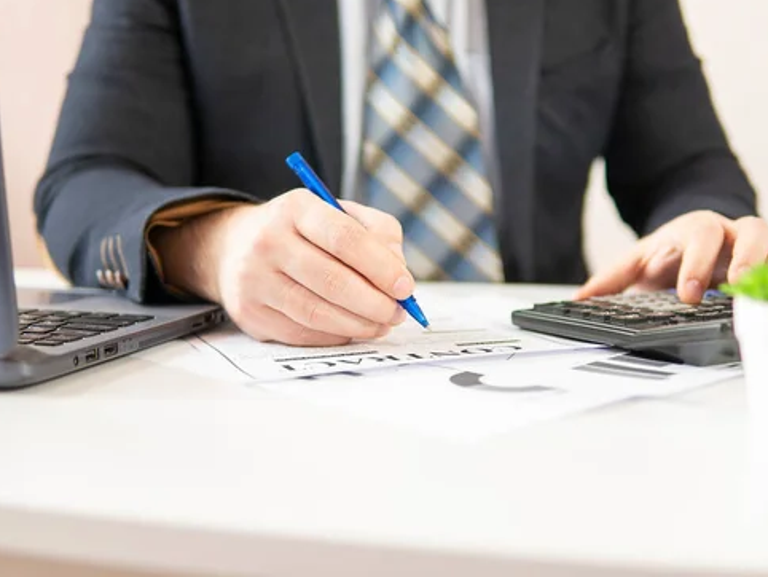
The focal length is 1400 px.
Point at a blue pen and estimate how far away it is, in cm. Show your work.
Position in the image: (333, 203)
Edge pixels: (290, 155), (427, 327)
Span in the image = √((427 − 290)² + (327 − 155)²) = 220 px
Real span ≈ 13.5 cm
Depth = focal length × real span / span in the image = 1400 × 13.5 / 220 = 85.9 cm
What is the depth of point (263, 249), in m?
0.830
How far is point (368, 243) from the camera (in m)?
0.813
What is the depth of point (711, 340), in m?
0.772
